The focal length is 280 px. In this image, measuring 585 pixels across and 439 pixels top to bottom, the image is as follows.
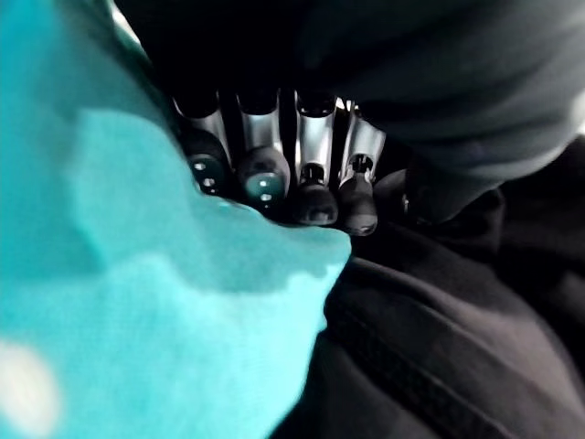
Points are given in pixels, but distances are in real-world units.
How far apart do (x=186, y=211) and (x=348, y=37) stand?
4.9 cm

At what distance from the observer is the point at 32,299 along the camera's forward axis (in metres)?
0.05

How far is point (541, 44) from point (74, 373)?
0.308ft

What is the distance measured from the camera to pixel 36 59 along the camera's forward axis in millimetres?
51

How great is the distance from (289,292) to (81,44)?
0.07m

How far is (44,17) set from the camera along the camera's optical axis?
0.05 metres

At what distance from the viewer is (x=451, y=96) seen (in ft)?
0.17

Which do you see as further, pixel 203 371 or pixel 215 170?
pixel 215 170

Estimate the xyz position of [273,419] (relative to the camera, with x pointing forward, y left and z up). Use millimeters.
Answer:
(66, 6, -42)

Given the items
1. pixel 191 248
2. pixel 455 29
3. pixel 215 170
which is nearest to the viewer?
pixel 455 29

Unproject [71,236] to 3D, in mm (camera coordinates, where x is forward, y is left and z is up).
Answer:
(51, 40, 0)

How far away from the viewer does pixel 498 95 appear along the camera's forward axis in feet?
0.16

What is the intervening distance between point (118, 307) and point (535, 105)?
0.08m

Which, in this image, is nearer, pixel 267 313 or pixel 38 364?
pixel 38 364

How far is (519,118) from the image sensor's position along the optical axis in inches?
2.03

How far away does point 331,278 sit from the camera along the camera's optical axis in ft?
0.25

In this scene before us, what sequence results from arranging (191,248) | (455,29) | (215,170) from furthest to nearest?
1. (215,170)
2. (191,248)
3. (455,29)

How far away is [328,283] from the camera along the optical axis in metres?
0.07

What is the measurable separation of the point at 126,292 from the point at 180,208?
0.02 meters

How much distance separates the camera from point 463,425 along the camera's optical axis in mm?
71

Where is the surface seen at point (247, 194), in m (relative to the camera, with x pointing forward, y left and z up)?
(0.100, 0.018, 0.015)

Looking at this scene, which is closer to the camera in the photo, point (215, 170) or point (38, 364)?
point (38, 364)
